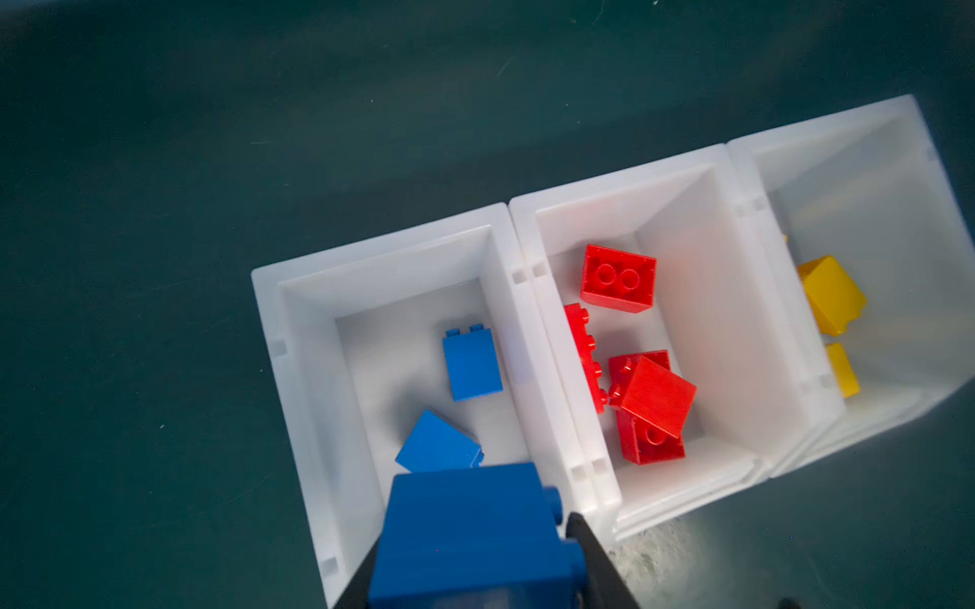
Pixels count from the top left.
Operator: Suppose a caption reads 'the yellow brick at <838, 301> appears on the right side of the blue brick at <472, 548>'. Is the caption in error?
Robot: no
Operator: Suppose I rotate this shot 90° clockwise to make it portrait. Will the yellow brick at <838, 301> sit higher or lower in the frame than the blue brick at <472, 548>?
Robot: lower
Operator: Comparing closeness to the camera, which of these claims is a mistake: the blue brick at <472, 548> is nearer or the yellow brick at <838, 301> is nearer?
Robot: the yellow brick is nearer
